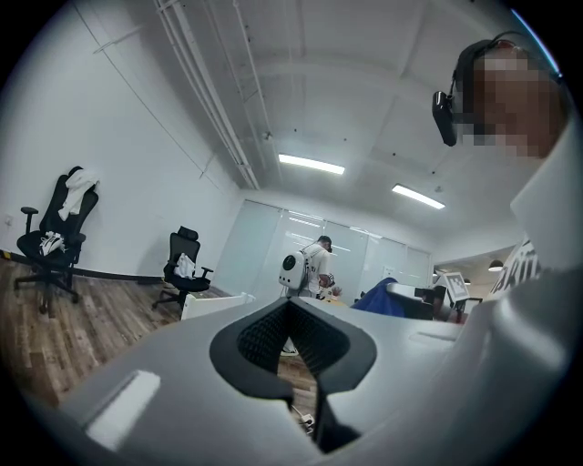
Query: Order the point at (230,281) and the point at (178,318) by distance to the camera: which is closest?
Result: the point at (178,318)
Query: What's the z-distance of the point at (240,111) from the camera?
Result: 2.0 m
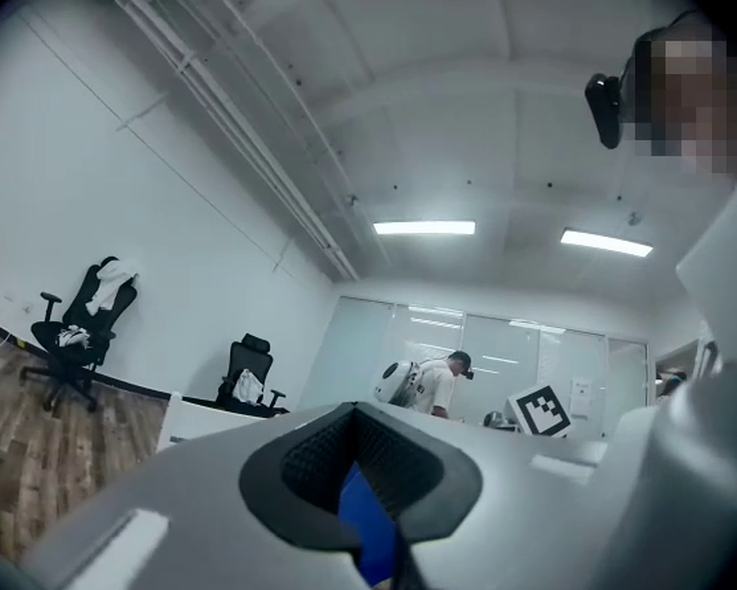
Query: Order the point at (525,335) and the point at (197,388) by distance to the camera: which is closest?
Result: the point at (197,388)
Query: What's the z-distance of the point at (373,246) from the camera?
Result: 3.7 m
